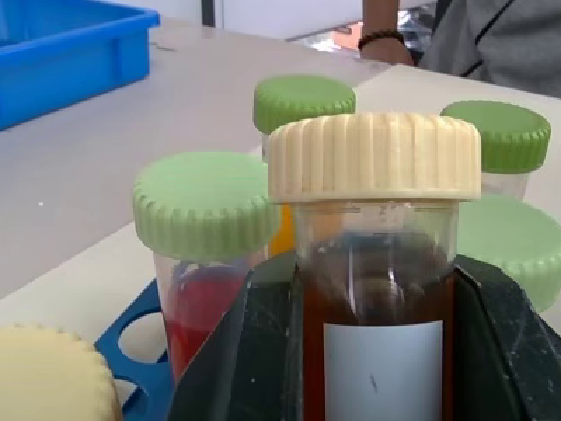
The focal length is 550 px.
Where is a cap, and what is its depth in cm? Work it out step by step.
Position in the image: (204, 209)
Edge pixels: (133, 206), (271, 206)
Apparent span = 271 - 133 = 138 px
Physical span ~ 3.2 cm
Distance = focal length * physical span / apparent span = 550 * 3.2 / 138 = 12.8 cm
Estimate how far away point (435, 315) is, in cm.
7.9
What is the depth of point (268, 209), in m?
0.13
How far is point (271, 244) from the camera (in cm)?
13.3
